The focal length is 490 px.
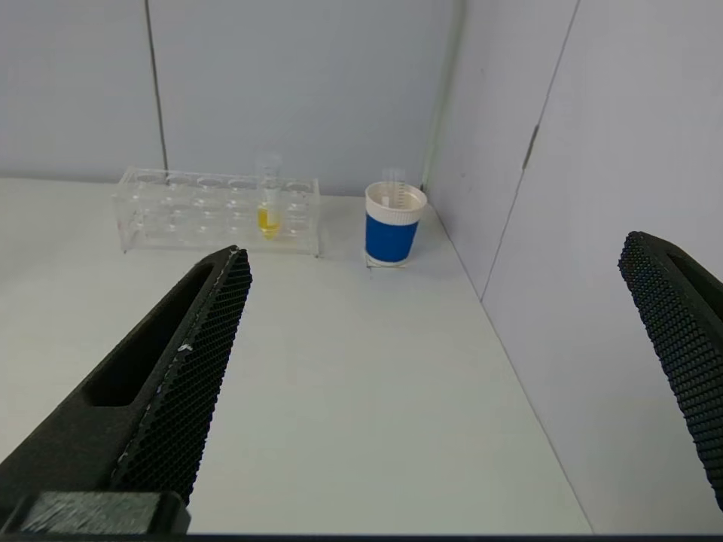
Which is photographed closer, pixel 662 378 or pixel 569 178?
pixel 662 378

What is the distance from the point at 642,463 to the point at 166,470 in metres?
0.350

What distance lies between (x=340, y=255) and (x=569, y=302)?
32.2cm

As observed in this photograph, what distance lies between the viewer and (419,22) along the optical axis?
671mm

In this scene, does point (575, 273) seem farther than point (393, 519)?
Yes

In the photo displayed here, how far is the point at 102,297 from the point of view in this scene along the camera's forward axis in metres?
0.539

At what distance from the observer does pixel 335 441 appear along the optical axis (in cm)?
42.4

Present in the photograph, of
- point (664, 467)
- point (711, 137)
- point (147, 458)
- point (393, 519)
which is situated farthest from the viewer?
point (393, 519)

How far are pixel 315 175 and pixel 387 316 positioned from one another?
318 mm

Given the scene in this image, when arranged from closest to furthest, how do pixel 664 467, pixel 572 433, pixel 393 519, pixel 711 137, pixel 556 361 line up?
pixel 711 137 < pixel 664 467 < pixel 393 519 < pixel 572 433 < pixel 556 361

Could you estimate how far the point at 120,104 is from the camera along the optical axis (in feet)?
2.261

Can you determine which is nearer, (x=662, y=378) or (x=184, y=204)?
(x=662, y=378)

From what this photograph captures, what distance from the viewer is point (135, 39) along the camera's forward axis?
0.645 metres

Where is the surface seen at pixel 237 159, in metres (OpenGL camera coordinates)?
(-0.185, 0.167, -0.754)

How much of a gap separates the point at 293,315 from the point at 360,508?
0.230 meters

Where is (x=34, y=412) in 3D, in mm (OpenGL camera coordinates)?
(-267, -116, -418)

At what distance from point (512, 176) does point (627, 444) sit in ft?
0.973

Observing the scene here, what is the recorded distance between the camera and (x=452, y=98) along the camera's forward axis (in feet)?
2.344

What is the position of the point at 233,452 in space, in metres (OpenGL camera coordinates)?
(-0.103, -0.149, -0.406)

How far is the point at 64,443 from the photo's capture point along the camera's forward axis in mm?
73

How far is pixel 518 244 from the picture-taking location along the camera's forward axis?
512mm

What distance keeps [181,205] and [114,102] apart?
16.4cm

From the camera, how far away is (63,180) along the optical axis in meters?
0.728
